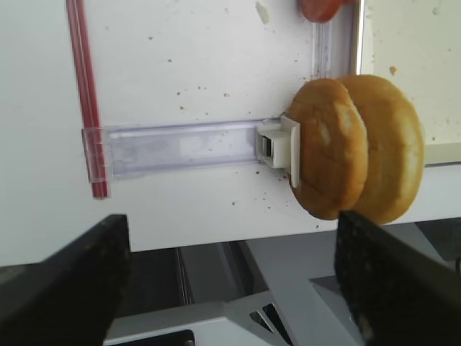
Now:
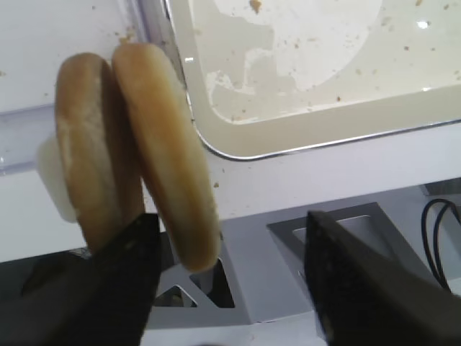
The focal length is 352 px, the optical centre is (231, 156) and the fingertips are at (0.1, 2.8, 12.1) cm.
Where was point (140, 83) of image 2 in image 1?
[386, 88]
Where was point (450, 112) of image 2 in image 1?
out of view
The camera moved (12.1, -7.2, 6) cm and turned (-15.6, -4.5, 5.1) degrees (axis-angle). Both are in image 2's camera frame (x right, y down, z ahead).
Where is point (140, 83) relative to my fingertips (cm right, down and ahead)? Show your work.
In image 1: (386, 88)
Lens distortion: small
With the camera's turn undone = (386, 88) rotated by (15.6, 4.5, -5.1) degrees = (427, -43)
Disparity in x = 427 - 140 = 287 px
Pixels from centre = 427 - 231 = 196 px
Depth = (focal length * move right - pixels from centre * move ahead) / disparity = (352 * 12.1 - 196 * 6) / 287 = (4259.2 - 1176) / 287 = 3083.2 / 287 = 10.7 cm
Right of the camera = (x - centre x) * depth / focal length = (140 - 231) * 10.7 / 352 = -2.8 cm
Down from the camera = (y - centre y) * depth / focal length = (83 - 156) * 10.7 / 352 = -2.2 cm
Offset = (right, down, depth) - fingertips = (-2.8, -2.2, 10.7) - (0.1, 2.8, 12.1) = (-2.9, -5.0, -1.4) cm
Would the fingertips close on that exact spot? no
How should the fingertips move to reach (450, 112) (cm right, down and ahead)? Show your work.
In image 1: out of view, so can't triangulate
Depth ~ 19.2 cm
Right of the camera = (x - centre x) * depth / focal length = (450 - 231) * 19.2 / 352 = 11.9 cm
Down from the camera = (y - centre y) * depth / focal length = (112 - 156) * 19.2 / 352 = -2.4 cm
Offset = (right, down, depth) - fingertips = (11.9, -2.4, 19.2) - (0.1, 2.8, 12.1) = (11.8, -5.2, 7.1) cm
Would the fingertips close on that exact spot? no
